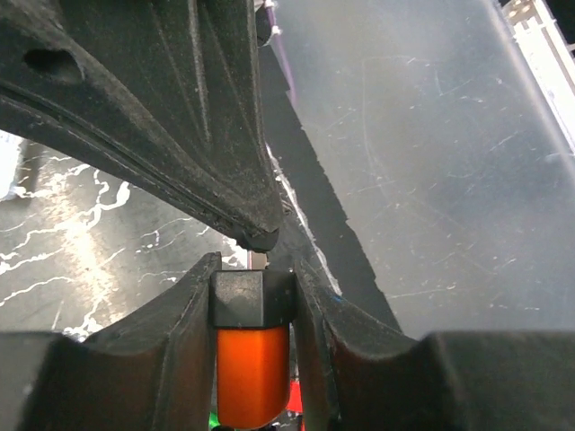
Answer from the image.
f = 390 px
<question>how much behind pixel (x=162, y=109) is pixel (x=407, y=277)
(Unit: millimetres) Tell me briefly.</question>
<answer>By about 409 mm.</answer>
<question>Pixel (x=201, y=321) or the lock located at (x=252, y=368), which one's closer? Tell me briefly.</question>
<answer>Should be pixel (x=201, y=321).</answer>
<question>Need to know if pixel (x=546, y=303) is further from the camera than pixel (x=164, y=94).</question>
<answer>Yep</answer>
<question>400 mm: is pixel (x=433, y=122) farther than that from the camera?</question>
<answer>Yep</answer>
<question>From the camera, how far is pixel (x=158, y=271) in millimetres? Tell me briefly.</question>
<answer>Roughly 417 mm.</answer>
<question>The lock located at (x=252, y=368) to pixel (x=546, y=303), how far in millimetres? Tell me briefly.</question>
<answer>approx 581 mm</answer>
